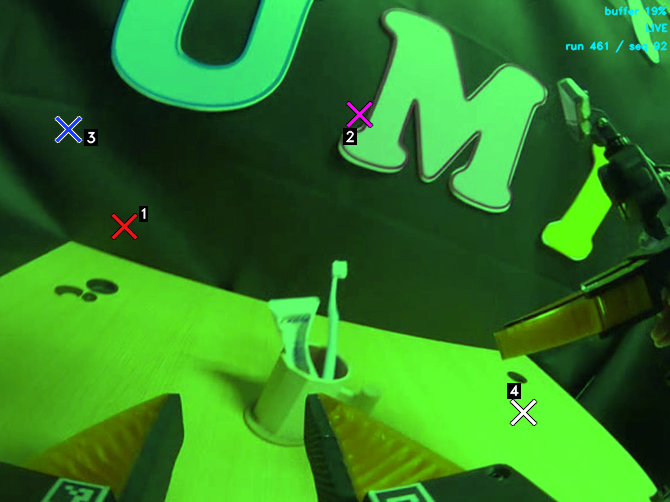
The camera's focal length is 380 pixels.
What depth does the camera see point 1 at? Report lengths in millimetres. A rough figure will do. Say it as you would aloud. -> Five hundred ninety-nine millimetres.
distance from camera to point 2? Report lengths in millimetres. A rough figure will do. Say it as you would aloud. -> Five hundred fifty-one millimetres.
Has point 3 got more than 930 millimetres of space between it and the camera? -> No.
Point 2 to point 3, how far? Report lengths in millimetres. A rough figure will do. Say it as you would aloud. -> Four hundred eighty-seven millimetres.
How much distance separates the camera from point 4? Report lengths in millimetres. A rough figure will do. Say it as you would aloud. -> Five hundred seventy-nine millimetres.
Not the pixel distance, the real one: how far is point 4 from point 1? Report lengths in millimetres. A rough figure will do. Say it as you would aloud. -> Eight hundred forty-eight millimetres.
